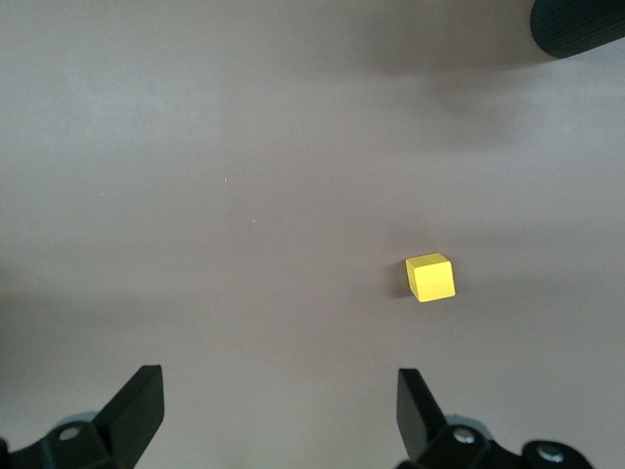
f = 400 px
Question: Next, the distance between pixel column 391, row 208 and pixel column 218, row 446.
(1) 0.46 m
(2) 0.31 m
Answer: 1

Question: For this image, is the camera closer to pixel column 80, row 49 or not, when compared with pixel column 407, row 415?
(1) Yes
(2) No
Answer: 2

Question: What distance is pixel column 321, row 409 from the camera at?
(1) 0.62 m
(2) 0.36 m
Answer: 1

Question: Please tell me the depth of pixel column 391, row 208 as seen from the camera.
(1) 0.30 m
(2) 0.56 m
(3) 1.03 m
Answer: 2

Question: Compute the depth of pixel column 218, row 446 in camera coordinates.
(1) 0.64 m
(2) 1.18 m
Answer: 1

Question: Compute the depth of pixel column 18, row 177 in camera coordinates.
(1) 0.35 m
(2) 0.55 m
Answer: 2

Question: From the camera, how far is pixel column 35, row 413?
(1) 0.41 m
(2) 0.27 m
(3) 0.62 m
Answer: 3

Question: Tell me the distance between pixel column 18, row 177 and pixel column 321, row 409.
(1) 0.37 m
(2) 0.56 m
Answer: 2

